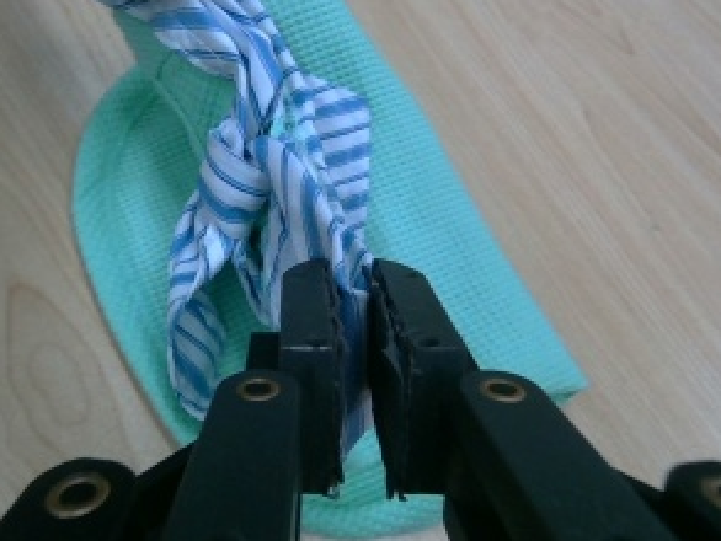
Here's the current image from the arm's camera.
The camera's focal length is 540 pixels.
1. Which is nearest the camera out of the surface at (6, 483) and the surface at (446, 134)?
The surface at (6, 483)
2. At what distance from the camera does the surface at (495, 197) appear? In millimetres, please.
208 millimeters
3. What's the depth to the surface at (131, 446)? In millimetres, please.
138 millimeters
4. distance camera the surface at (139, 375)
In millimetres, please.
143 millimeters
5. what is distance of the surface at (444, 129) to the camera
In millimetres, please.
215 millimeters
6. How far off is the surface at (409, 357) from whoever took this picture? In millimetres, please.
74 millimeters
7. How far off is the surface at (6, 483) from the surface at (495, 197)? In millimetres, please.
181 millimeters
